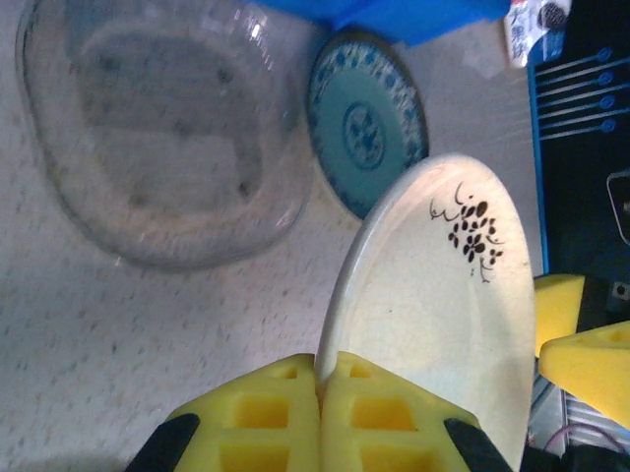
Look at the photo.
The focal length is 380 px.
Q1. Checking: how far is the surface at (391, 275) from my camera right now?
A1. approximately 12.4 centimeters

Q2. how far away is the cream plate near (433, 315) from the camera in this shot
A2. approximately 14.6 centimeters

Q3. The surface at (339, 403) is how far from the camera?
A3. approximately 6.7 centimeters

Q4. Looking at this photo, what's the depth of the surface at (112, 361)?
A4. approximately 17.5 centimeters

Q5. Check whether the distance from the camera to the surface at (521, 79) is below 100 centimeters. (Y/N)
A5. Y

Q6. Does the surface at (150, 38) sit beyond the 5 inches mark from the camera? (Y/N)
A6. Y

